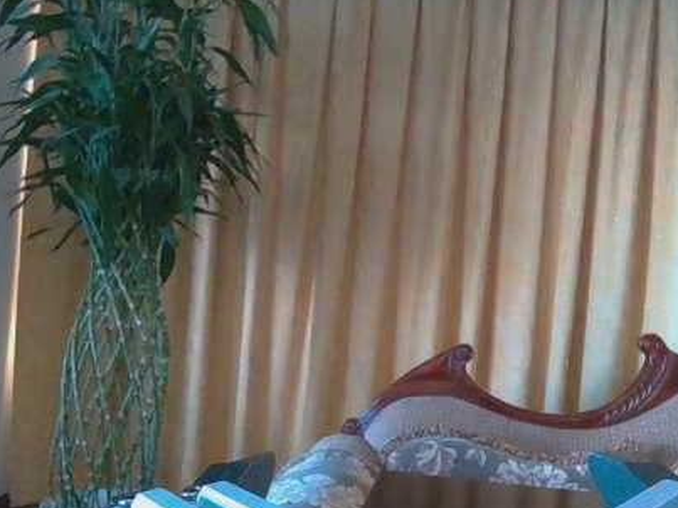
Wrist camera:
**depth of the spot at pixel [63, 285]
Give it in centimetres. Roughly is fine.**
About 279 cm

**Distance of the spot at pixel [540, 95] relative to the spot at pixel [226, 150]? Give it in centimetres. Roughly is fine.**
About 118 cm

**Give the depth of the spot at pixel [244, 330] relative to the camera. Give it in centimetres. Roughly is fine.**
About 262 cm

**need distance the spot at pixel [569, 49] to the spot at pixel [377, 221]
Give it in centimetres. Roughly is fine.**
About 97 cm

**Depth reading at the spot at pixel [569, 49]? Give it in centimetres. Roughly is fine.**
About 250 cm

